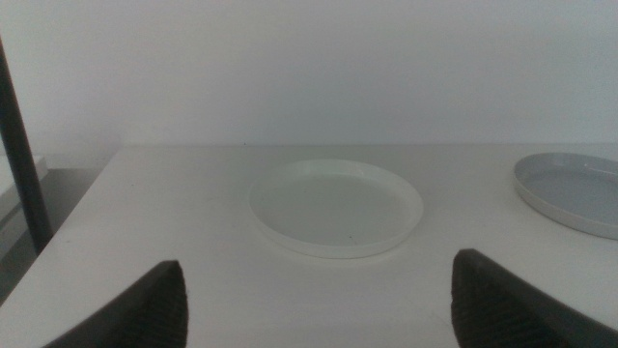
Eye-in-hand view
| TCP lateral offset to the dark bar at pixel 12,124 (cm) | 26.0 to the left |
| forward gap from the fingertips along the tool axis to the dark bar at pixel 12,124 (cm) | 27.2 |
